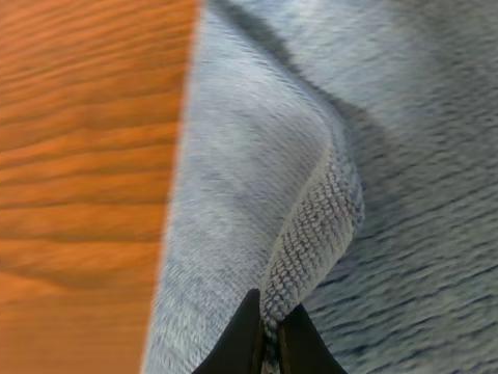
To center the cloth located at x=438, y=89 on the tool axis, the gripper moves 53 millimeters right and 54 millimeters up.
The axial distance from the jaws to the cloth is 36 millimeters.
